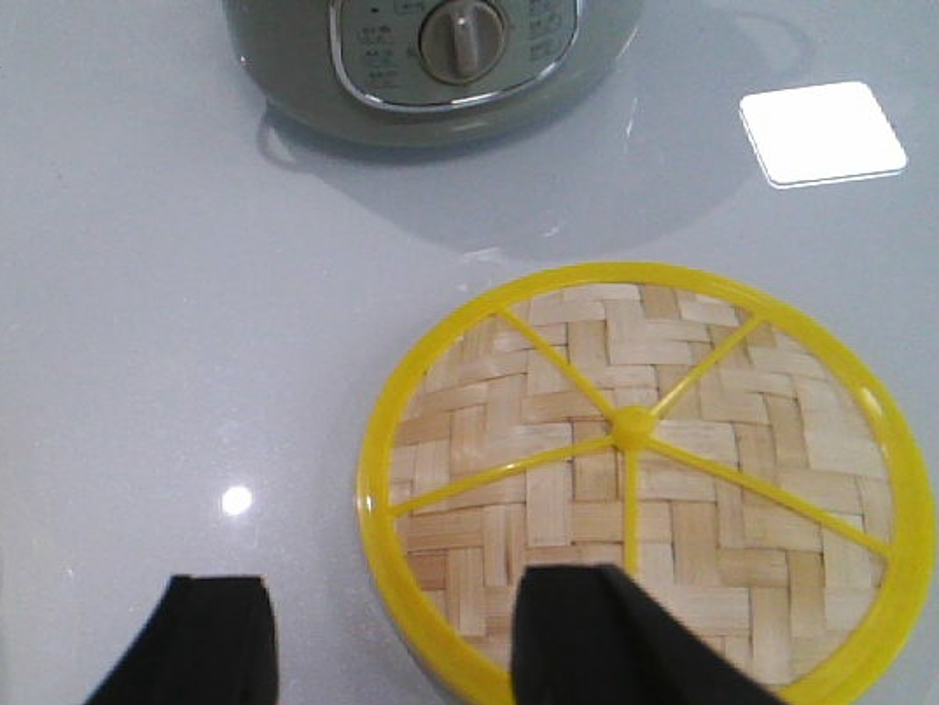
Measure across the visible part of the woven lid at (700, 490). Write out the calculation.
Actual span ≈ 21.3 cm
Edges: (360, 498), (925, 486)
Apparent span = sqrt((925 - 360)^2 + (498 - 486)^2) = 565 px
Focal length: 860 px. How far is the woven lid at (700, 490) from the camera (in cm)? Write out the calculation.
Distance from the camera = focal length * actual span / apparent span = 860 * 21.3 / 565 = 32.4 cm
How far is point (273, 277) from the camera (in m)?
0.459
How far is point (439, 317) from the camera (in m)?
0.429
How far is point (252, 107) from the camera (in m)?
0.544
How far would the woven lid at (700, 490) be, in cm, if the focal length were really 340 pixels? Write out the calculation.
Distance from the camera = focal length * actual span / apparent span = 340 * 21.3 / 565 = 12.8 cm
